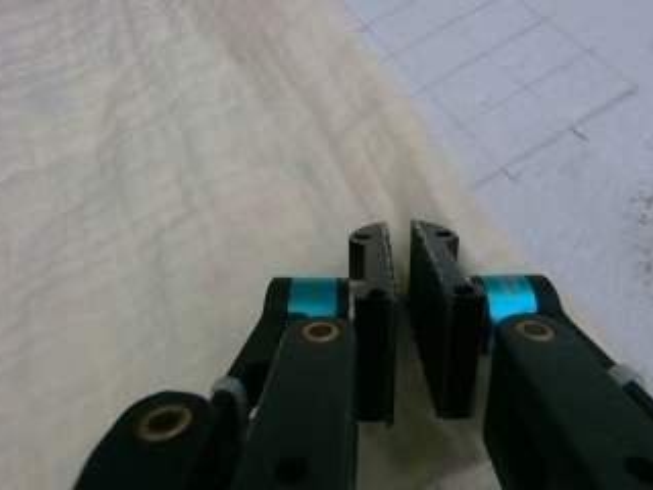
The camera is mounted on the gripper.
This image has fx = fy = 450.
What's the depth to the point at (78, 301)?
I'd estimate 13.4 centimetres.

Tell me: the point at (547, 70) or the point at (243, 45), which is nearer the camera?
The point at (547, 70) sits closer.

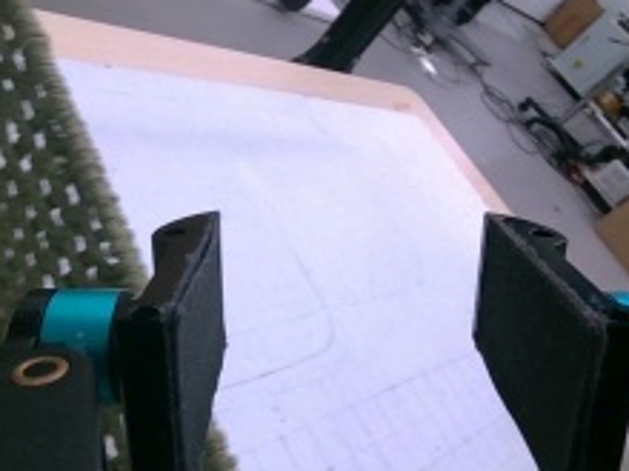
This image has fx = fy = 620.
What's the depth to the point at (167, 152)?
I'd estimate 38.5 centimetres.

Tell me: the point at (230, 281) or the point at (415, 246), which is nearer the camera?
The point at (230, 281) sits closer.

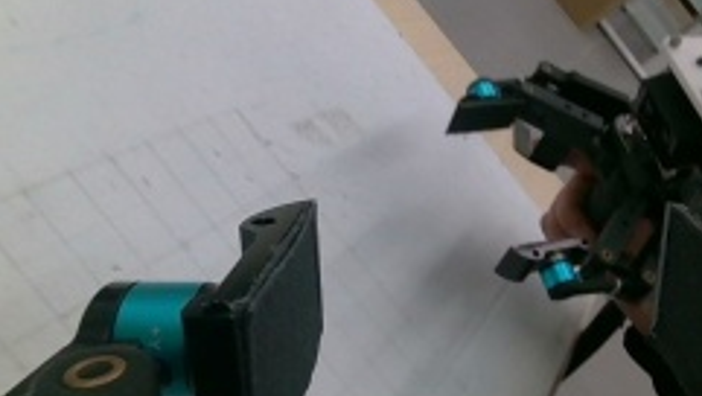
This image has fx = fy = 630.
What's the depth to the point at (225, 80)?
I'd estimate 34.9 centimetres.

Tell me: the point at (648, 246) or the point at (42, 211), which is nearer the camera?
The point at (42, 211) sits closer.

